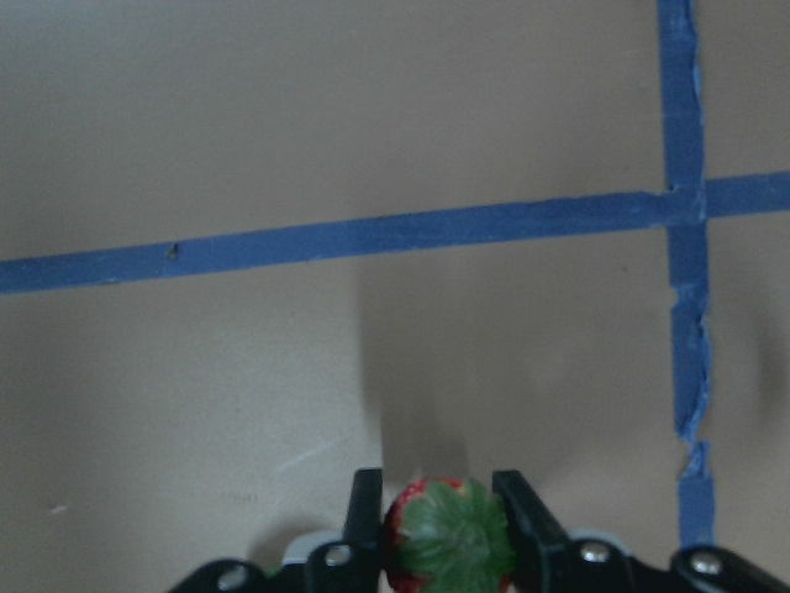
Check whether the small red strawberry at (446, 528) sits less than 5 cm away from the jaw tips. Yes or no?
Yes.
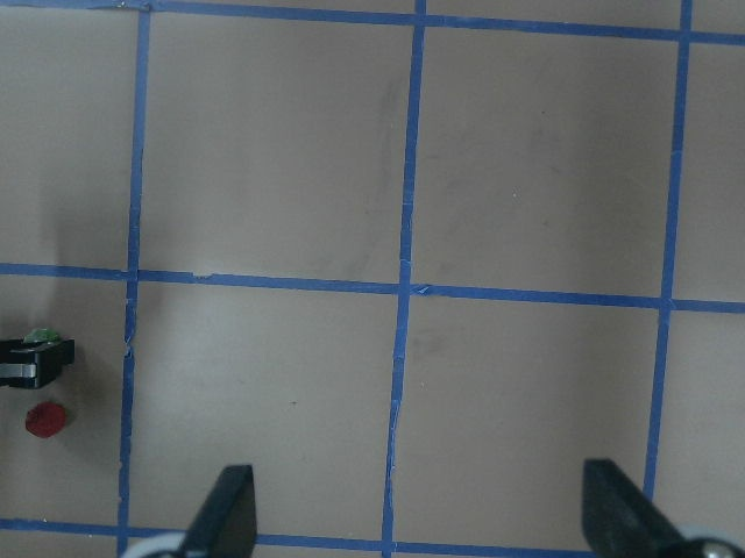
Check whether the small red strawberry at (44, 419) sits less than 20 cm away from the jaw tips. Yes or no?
No.
